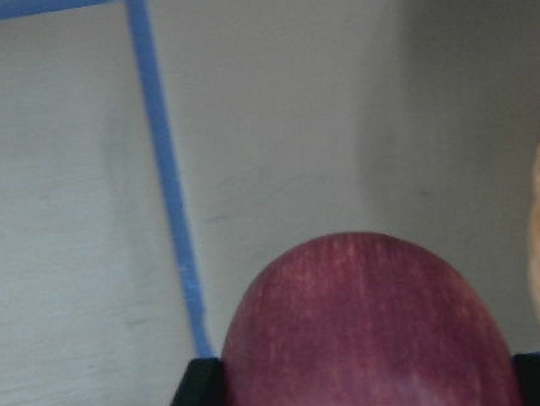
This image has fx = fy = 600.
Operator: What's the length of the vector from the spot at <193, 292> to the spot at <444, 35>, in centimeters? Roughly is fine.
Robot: ~19 cm
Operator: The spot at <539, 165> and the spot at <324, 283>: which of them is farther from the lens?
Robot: the spot at <539, 165>
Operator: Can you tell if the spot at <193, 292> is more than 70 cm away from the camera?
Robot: nope
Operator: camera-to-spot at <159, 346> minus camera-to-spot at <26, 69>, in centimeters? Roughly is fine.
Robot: ~5 cm
